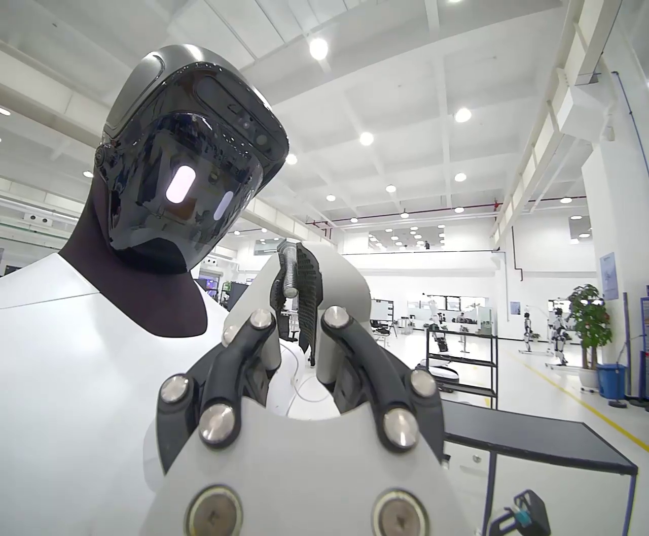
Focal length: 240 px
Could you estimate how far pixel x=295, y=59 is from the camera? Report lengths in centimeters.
321.3cm.
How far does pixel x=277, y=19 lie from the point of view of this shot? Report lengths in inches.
109.4in.
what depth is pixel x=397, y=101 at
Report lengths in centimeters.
365.5cm.
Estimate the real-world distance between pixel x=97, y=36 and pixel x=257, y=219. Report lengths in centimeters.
418.6cm.
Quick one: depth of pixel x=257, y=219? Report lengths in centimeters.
636.5cm.
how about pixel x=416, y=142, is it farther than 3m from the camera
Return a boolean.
True
